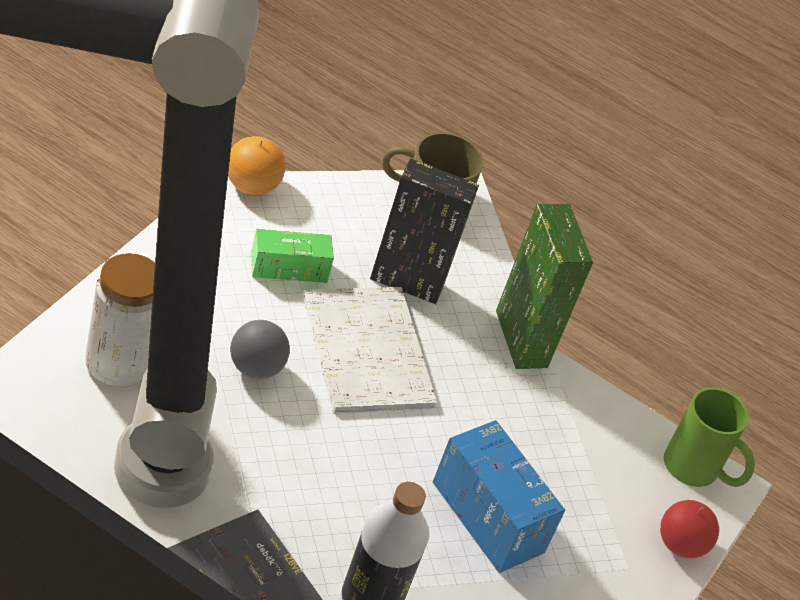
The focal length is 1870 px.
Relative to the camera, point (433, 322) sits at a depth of 2.22 m.
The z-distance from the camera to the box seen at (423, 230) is 2.16 m.
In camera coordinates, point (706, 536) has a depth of 2.02 m.
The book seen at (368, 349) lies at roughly 2.15 m from the camera.
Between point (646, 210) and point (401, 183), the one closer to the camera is point (401, 183).
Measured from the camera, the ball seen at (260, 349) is 2.05 m away.
